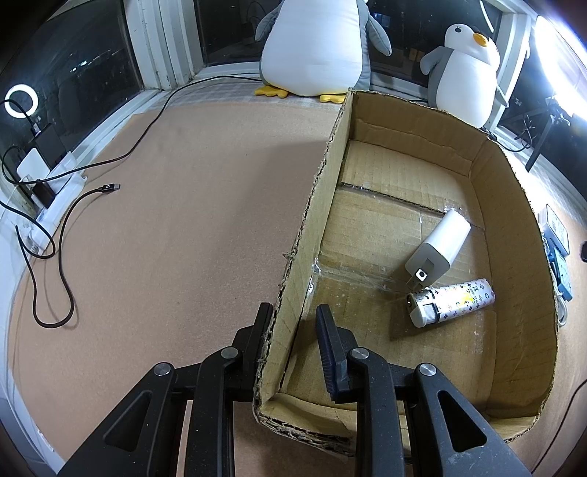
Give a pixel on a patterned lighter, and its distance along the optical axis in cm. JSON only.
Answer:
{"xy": [451, 303], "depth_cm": 11.6}

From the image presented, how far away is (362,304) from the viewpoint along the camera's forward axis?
0.135 m

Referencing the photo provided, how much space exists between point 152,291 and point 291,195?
0.137m

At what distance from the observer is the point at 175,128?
0.260 meters

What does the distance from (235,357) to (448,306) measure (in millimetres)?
126

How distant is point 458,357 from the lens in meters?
0.111

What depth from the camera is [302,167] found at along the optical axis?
0.203m

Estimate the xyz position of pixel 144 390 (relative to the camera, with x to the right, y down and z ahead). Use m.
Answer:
(-0.051, 0.047, 0.052)

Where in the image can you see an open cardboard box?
(514, 235)

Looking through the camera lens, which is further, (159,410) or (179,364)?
(179,364)

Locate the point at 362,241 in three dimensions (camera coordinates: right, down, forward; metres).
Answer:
(0.049, -0.006, 0.159)

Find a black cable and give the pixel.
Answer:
(60,257)

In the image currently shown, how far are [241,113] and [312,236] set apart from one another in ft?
0.817

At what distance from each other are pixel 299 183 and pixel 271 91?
0.744 ft

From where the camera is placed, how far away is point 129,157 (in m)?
0.233

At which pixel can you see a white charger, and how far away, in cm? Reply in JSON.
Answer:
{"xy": [438, 246], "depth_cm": 11.5}

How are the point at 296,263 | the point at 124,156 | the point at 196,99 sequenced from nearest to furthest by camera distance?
the point at 296,263 < the point at 124,156 < the point at 196,99

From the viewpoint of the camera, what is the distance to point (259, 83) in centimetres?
34.0

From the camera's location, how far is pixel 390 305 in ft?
0.437

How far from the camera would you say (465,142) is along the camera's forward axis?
0.172 metres

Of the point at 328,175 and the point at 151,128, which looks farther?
the point at 151,128

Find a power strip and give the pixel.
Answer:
(51,213)
